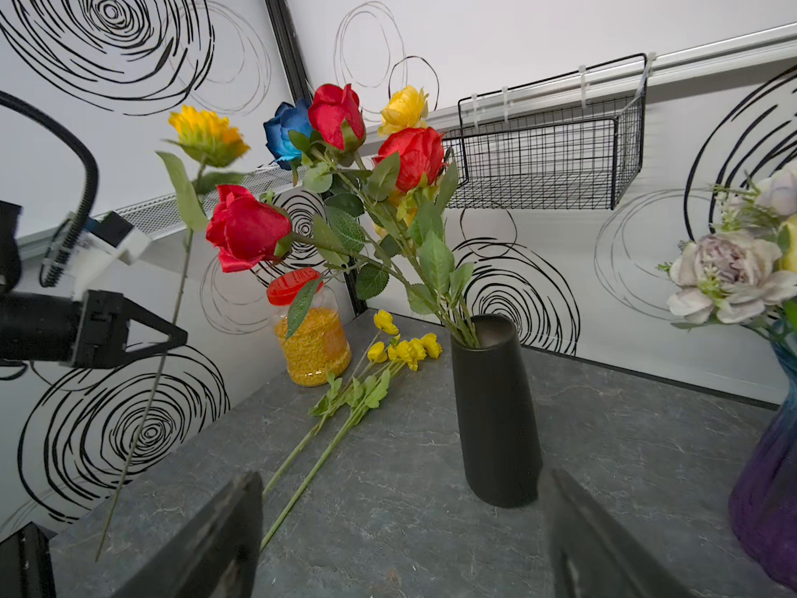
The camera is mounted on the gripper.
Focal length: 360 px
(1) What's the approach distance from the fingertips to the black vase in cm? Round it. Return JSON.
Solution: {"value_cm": 23}
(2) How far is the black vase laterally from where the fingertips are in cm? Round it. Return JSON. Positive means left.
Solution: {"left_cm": -9}
